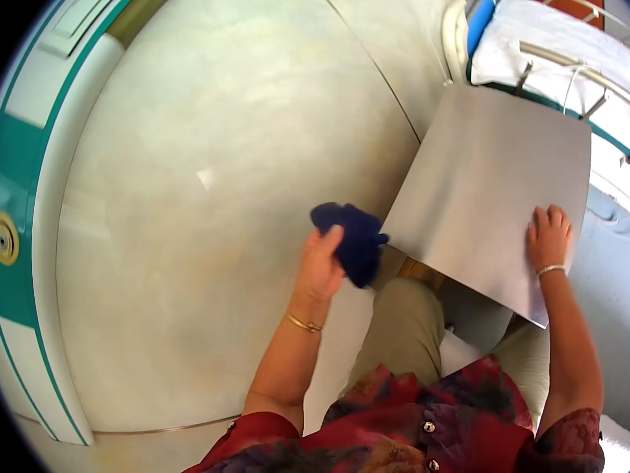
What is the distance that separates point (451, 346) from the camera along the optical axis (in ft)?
1.384

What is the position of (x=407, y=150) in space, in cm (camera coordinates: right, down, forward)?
(26.6, -25.3, 63.9)

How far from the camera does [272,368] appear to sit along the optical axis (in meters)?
0.296

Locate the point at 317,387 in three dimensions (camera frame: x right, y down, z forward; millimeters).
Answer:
(-4, 596, 825)

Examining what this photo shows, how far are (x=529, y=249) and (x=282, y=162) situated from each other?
1.534 feet

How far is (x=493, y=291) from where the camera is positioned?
0.760 m

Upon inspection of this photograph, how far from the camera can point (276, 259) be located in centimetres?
49.7

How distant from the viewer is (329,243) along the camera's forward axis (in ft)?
1.037

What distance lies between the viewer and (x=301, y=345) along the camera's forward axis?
31.2cm

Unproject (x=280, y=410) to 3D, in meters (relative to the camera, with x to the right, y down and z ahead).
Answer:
(-0.053, 0.231, 0.261)

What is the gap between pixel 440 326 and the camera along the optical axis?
44.3 cm

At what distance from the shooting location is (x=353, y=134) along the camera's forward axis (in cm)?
50.1

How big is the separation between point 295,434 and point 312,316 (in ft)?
0.562

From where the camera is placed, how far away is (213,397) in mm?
500

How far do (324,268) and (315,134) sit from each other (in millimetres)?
274

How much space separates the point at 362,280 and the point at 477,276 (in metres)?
0.639
